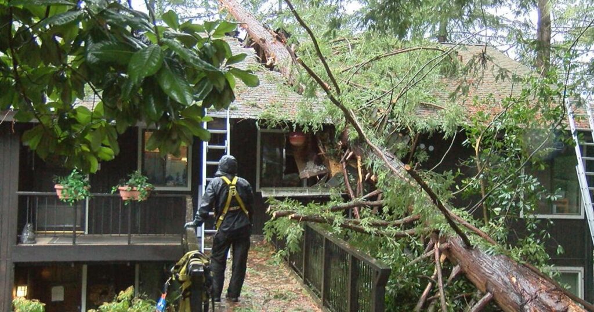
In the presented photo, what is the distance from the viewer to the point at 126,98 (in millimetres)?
2020

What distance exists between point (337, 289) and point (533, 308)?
2.24 metres

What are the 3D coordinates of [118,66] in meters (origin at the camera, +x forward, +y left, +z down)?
(2.08, 0.66, -0.33)

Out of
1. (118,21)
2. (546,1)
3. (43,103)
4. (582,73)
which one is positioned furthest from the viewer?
(546,1)

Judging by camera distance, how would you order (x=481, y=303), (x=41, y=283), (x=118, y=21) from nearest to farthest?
(x=118, y=21) < (x=481, y=303) < (x=41, y=283)

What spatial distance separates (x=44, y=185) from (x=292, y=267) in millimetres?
5902

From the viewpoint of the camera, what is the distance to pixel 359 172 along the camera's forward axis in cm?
883

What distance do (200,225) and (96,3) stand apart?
491cm

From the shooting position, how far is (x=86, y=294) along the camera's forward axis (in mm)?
12328

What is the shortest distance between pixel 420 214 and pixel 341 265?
1.06 m

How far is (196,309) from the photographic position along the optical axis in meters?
4.96

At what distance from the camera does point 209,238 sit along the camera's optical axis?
11.8 metres

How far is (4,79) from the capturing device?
2754 millimetres

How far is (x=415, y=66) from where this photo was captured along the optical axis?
7.93 metres

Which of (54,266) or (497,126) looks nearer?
(497,126)

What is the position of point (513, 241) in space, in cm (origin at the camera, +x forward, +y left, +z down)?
(1245, -477, 189)

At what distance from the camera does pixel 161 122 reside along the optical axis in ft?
7.91

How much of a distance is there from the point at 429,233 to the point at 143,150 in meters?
7.49

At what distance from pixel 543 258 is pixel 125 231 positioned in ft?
27.5

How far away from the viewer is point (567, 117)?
9.09 metres

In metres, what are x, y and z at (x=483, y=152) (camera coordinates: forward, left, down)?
(7.27, -2.40, -0.05)

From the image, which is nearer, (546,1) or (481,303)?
(481,303)

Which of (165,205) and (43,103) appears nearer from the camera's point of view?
(43,103)
